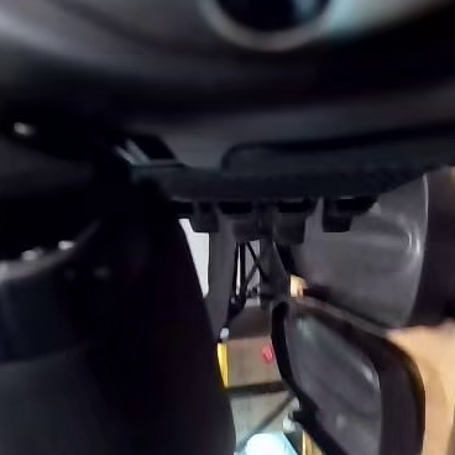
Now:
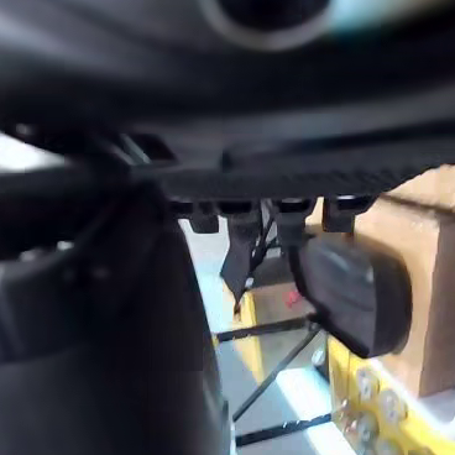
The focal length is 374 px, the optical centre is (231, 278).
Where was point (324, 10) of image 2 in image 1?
on the gripper
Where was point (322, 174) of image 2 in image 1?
on the gripper
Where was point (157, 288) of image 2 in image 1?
on the gripper
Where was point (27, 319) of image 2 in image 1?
on the gripper
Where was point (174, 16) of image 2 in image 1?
on the gripper
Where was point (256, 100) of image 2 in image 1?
on the gripper
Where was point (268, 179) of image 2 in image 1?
on the gripper
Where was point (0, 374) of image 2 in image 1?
on the gripper
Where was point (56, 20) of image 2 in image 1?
on the gripper
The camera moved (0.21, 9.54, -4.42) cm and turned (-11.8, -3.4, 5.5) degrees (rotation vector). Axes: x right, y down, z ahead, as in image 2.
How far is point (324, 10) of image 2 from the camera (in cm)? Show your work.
In image 1: it moves with the camera, so can't triangulate
Depth ≈ 4.5 cm
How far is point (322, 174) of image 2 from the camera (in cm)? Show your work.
In image 1: it moves with the camera, so can't triangulate
Depth ≈ 6.9 cm
